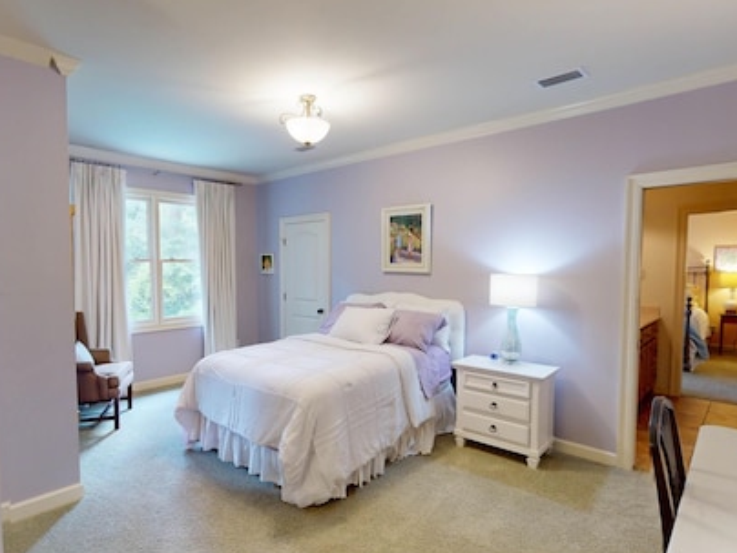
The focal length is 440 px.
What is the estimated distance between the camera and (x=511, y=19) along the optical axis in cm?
213

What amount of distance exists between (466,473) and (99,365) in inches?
128

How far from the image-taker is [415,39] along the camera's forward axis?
2.28 metres

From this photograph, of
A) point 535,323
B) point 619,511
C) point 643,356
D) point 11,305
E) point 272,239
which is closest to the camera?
point 11,305

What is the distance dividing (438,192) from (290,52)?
201cm

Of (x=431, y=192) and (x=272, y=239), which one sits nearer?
(x=431, y=192)

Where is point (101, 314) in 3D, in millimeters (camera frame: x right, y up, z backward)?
(-2680, -384, -4157)

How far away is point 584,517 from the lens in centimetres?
251

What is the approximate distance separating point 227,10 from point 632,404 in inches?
134

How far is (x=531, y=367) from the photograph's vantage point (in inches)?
131

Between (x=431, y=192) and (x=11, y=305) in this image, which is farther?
(x=431, y=192)

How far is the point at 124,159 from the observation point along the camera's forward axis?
4326 millimetres

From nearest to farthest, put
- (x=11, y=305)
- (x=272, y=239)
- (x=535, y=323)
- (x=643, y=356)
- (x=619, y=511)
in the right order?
1. (x=11, y=305)
2. (x=619, y=511)
3. (x=535, y=323)
4. (x=643, y=356)
5. (x=272, y=239)

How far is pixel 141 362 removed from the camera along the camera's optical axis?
460 centimetres

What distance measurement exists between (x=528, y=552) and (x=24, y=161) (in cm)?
324

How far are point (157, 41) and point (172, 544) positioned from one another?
2.53 metres

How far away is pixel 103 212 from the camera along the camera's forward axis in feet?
13.7

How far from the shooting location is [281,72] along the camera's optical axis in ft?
8.43

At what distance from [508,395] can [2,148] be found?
3.40 m

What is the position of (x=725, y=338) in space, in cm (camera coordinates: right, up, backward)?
(543, -97, -726)

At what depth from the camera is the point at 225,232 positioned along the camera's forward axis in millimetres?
5256

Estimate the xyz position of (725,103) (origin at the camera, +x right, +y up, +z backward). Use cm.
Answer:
(207, 101, -281)

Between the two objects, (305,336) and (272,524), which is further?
(305,336)
